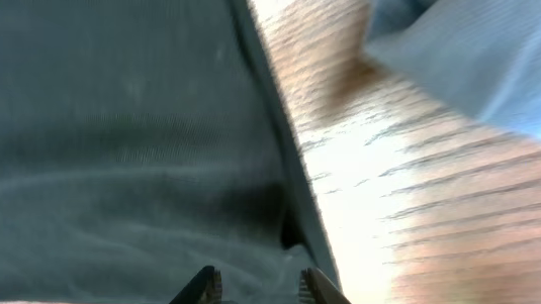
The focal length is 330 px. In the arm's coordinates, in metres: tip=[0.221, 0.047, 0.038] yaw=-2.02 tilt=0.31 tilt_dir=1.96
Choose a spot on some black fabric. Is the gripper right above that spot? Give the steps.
Black fabric: pixel (121, 177)
Where the gripper would land: (284, 178)
Gap right in the image ≈ -0.078 m
Gap up in the image ≈ -0.014 m
Image right, in the arm's axes = (cos(yaw), sin(yaw)) = (cos(-2.02), sin(-2.02)) = (-0.434, -0.901)
Image up, in the arm's axes = (-sin(yaw), cos(yaw)) = (0.901, -0.434)
Move = gap right × image right + gap up × image up = -0.078 × (-0.434, -0.901) + (-0.014) × (0.901, -0.434) = (0.021, 0.076) m
Goal = tip + move = (0.221, 0.047) + (0.021, 0.076) = (0.242, 0.123) m
Length of the move = √(0.021² + 0.076²) = 0.079 m
Lined up (within 0.02 m)? 0.079 ≥ 0.02, so no
